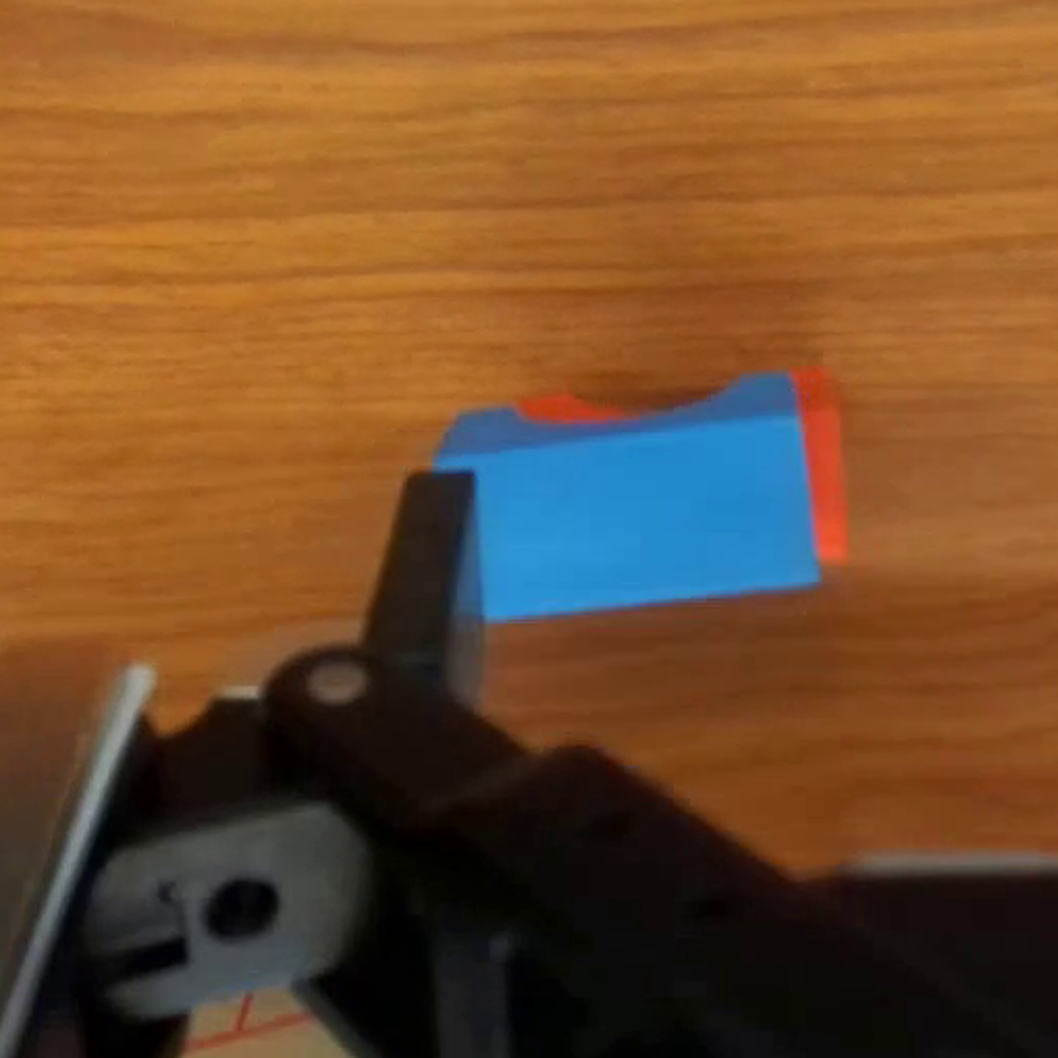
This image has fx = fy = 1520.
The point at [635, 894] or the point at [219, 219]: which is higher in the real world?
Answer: It's the point at [635, 894].
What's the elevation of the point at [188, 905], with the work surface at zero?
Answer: Its height is 20.8 cm.
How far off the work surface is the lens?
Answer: It's 29.5 cm up.
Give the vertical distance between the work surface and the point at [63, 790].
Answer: It's 21.2 cm up.
